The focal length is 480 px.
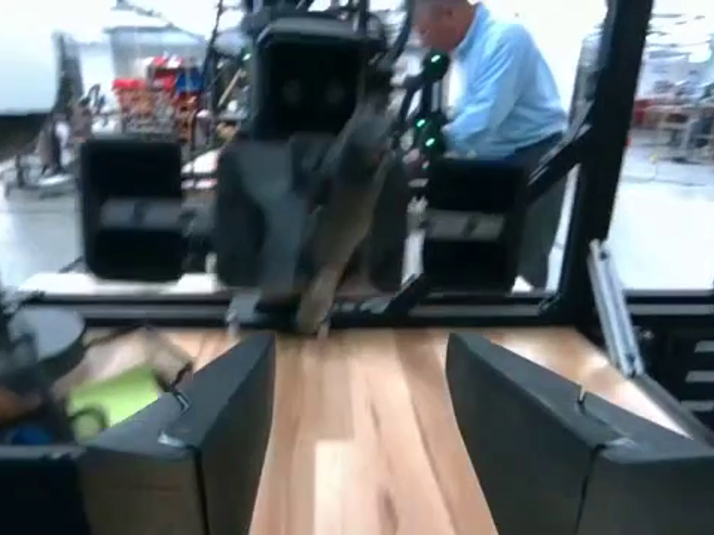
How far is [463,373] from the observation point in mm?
98

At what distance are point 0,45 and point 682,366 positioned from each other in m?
0.815

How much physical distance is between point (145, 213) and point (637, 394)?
48.0cm

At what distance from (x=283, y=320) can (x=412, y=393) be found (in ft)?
0.610

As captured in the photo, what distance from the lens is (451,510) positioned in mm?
339

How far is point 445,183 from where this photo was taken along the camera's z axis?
0.207 meters

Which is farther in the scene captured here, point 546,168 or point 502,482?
point 546,168

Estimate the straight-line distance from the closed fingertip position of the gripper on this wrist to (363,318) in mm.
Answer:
494

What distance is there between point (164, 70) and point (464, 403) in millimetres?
5130

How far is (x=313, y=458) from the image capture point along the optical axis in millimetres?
383

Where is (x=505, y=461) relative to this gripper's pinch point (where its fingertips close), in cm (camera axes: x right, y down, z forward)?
(2.2, 1.3, -2.8)

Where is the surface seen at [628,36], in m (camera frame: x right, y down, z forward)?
(0.274, -0.234, 0.502)

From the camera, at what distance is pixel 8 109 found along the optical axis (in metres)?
0.391

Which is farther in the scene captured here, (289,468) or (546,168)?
(546,168)

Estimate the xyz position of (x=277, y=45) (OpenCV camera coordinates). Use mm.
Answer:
(-36, -101, 216)

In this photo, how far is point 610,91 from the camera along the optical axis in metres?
0.520

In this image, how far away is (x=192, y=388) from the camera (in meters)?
0.074

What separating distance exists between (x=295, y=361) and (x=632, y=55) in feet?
1.554

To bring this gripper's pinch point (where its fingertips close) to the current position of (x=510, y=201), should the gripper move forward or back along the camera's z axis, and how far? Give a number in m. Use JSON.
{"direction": "forward", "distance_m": 0.091}

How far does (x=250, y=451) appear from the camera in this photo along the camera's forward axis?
3.16 inches

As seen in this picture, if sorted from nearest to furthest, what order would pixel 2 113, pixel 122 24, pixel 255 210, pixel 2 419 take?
pixel 255 210
pixel 2 419
pixel 2 113
pixel 122 24

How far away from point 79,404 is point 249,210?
343mm

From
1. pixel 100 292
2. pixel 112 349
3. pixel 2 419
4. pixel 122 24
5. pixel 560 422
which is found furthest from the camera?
pixel 122 24

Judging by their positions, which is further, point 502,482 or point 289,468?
point 289,468

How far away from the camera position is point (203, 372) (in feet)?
0.266

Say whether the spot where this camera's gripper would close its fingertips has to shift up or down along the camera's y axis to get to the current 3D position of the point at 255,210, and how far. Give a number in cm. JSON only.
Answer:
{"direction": "up", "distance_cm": 4.4}

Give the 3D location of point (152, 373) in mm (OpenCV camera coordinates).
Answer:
(-208, 108, 476)
